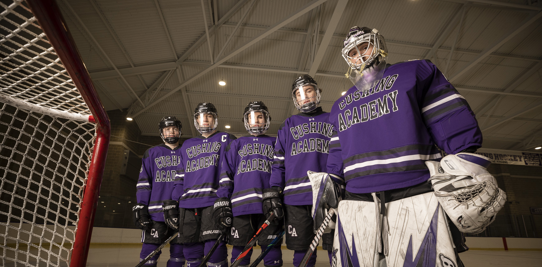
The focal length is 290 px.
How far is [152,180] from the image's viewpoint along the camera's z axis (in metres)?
3.32

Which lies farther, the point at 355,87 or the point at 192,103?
the point at 192,103

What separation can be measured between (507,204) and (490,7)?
10954mm

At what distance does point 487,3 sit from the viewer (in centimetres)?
636

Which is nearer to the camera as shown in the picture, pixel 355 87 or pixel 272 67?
pixel 355 87

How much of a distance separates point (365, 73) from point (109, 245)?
7.80m

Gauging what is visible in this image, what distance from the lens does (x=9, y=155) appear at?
6766mm

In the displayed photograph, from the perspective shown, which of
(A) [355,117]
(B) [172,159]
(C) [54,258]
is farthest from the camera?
(C) [54,258]

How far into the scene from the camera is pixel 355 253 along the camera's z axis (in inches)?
47.6

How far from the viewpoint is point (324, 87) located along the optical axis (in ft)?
29.6

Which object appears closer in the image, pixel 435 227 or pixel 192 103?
pixel 435 227

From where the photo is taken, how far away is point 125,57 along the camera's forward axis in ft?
24.2

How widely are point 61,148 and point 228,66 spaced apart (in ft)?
14.9

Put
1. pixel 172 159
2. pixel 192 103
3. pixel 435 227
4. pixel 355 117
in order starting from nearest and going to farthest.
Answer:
1. pixel 435 227
2. pixel 355 117
3. pixel 172 159
4. pixel 192 103

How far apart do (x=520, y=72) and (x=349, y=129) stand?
34.1 ft

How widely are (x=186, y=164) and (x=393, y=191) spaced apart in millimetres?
2327

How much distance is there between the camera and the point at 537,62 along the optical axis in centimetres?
829

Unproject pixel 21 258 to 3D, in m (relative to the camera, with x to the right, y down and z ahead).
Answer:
(-3.57, 1.77, 4.19)

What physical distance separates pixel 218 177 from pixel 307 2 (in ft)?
15.5

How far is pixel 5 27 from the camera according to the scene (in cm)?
85

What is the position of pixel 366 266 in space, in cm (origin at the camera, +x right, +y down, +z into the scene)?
(38, 53, 116)

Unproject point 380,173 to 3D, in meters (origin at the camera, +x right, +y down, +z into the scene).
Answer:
(0.45, 0.16, 1.20)

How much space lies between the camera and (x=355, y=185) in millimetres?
1296
